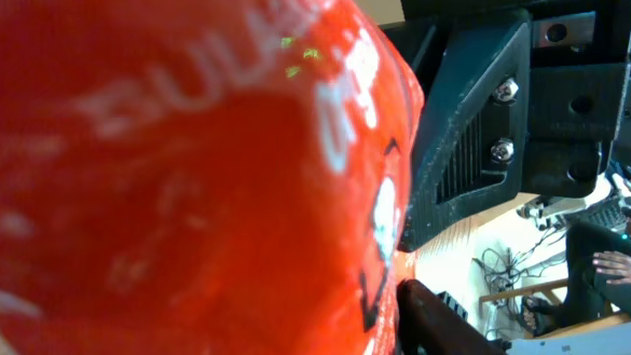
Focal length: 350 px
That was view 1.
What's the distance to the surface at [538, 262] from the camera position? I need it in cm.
244.5 cm.
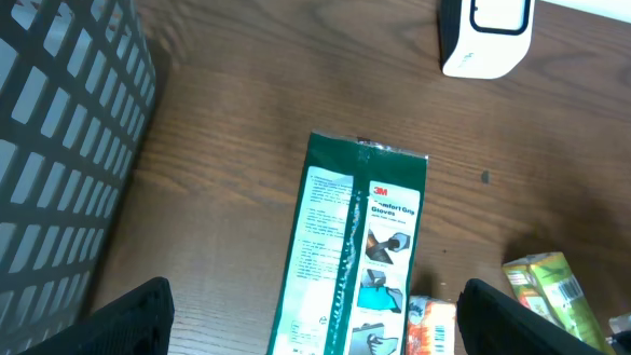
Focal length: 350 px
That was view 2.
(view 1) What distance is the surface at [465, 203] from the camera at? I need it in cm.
11.1 cm.
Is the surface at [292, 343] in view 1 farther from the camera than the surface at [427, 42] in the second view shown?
No.
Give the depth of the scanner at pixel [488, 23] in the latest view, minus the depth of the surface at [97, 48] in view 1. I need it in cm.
33.1 cm.
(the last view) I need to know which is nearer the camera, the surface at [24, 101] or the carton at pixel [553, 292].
The surface at [24, 101].
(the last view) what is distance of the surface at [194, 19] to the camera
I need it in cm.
40.6 cm.
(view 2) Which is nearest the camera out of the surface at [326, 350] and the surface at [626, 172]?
The surface at [326, 350].
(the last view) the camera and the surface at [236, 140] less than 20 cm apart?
No.
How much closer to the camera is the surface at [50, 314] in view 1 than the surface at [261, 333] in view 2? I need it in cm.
29.1 cm.
